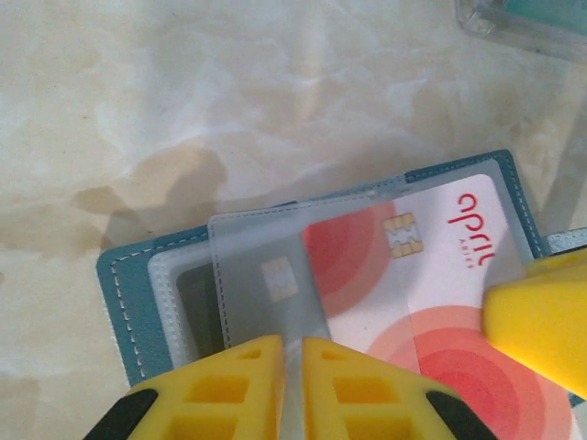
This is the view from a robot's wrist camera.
How far apart, point to point, are the surface at (276, 243) and the surface at (101, 83) in centimeters? 6.4 centimetres
Please compare the surface at (381, 112) and the surface at (563, 310) and say which is nearer to the camera. the surface at (563, 310)
Kindly provide the distance between the surface at (360, 168) and the surface at (201, 123). Use centimeters. 5.5 centimetres
When you look at this photo, can you tell me which of the two, the surface at (276, 243) or the surface at (360, 168), is positioned farther away from the camera that took it? the surface at (360, 168)
